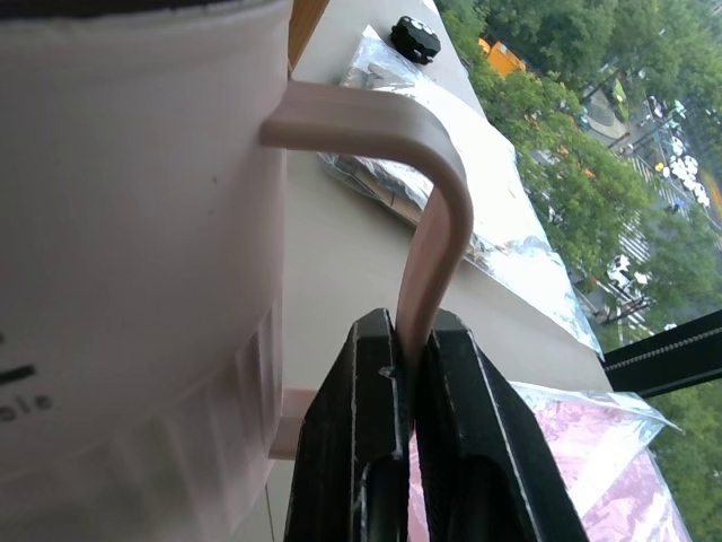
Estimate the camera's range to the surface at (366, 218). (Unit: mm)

Approx. 357 millimetres.

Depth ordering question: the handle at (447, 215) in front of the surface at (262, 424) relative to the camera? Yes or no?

Yes.

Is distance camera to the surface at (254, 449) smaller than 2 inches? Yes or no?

No.

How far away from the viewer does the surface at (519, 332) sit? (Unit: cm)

Approx. 38.0 centimetres.

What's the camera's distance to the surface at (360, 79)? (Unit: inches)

Approx. 16.4 inches.

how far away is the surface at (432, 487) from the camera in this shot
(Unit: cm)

Approx. 6.7 centimetres.

